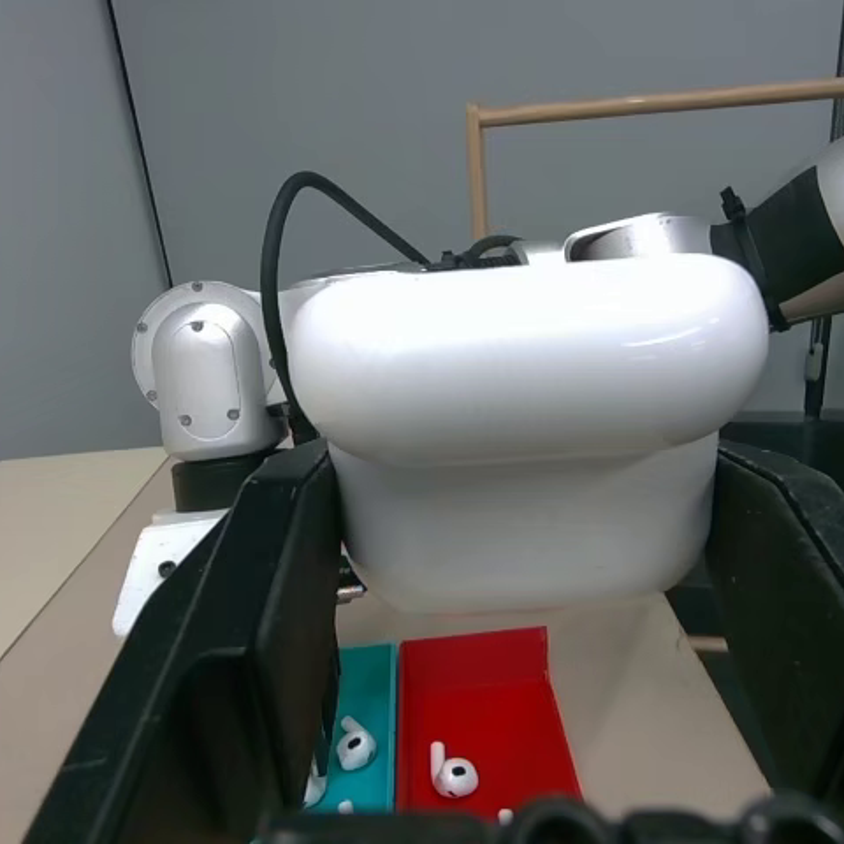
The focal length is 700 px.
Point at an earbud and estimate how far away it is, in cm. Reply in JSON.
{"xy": [454, 774], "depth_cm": 28.3}
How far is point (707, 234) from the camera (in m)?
0.283
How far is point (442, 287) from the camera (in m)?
0.073
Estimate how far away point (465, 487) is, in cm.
8.6
